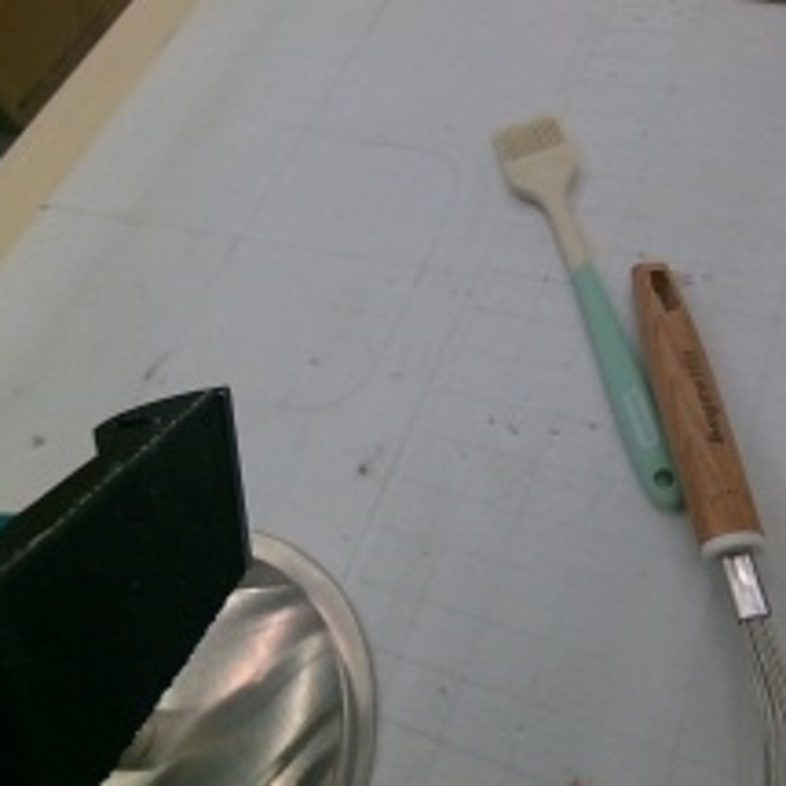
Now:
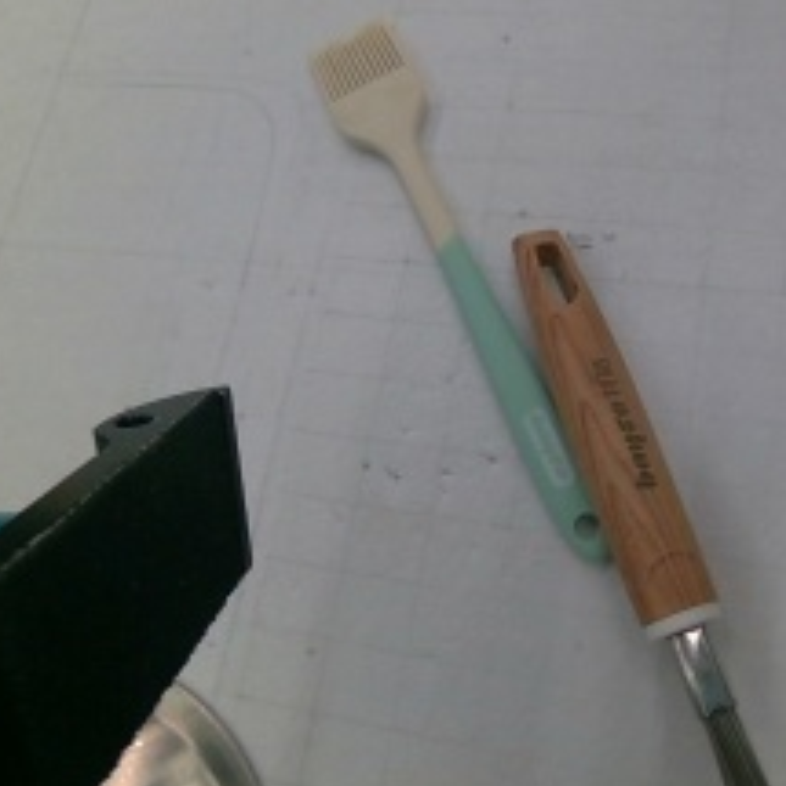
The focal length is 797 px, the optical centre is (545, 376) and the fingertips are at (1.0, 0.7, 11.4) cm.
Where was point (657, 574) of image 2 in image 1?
[716, 504]
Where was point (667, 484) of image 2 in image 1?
[731, 444]
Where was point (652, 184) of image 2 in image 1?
[745, 243]
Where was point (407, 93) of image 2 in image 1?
[565, 162]
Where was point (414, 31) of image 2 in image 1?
[575, 123]
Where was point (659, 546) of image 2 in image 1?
[721, 483]
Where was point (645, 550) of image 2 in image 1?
[709, 485]
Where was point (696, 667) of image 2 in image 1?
[740, 582]
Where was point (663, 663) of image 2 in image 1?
[713, 586]
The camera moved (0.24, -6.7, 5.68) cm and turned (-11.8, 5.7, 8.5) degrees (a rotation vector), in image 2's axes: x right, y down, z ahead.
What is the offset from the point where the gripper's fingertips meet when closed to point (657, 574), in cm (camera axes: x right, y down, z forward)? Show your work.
Same point in image 1: (716, 504)
Lens distortion: small
Corrected for the turn = (716, 504) rotated by (11.8, -5.7, -8.5) degrees = (638, 318)
Shift in y = 318 - 574 = -256 px
Pixels from centre = 318 - 376 = -58 px
Depth = (focal length * move down - pixels from centre * move ahead) / shift = (797 * (-6.7) - (-58) * 5.68) / (-256) = (-5339.9 - (-329.44)) / (-256) = -5010.46 / (-256) = 19.6 cm
Right of the camera = (x - centre x) * depth / focal length = (657 - 545) * 19.6 / 797 = 2.8 cm
Down from the camera = (y - centre y) * depth / focal length = (574 - 376) * 19.6 / 797 = 4.9 cm
From the fingertips = (right, down, depth) - fingertips = (2.8, 4.9, 19.6) - (1.0, 0.7, 11.4) = (1.8, 4.2, 8.2) cm
If I closed now, would that point be between the fingertips? no
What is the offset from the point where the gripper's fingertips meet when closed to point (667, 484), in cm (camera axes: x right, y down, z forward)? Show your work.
Same point in image 1: (731, 444)
Lens distortion: small
Corrected for the turn = (731, 444) rotated by (11.8, -5.7, -8.5) degrees = (646, 258)
Shift in y = 258 - 484 = -226 px
Pixels from centre = 258 - 376 = -118 px
Depth = (focal length * move down - pixels from centre * move ahead) / shift = (797 * (-6.7) - (-118) * 5.68) / (-226) = (-5339.9 - (-670.24)) / (-226) = -4669.66 / (-226) = 20.7 cm
Right of the camera = (x - centre x) * depth / focal length = (667 - 545) * 20.7 / 797 = 3.2 cm
Down from the camera = (y - centre y) * depth / focal length = (484 - 376) * 20.7 / 797 = 2.8 cm
From the fingertips = (right, down, depth) - fingertips = (3.2, 2.8, 20.7) - (1.0, 0.7, 11.4) = (2.2, 2.1, 9.3) cm
If I closed now, would that point be between the fingertips? no
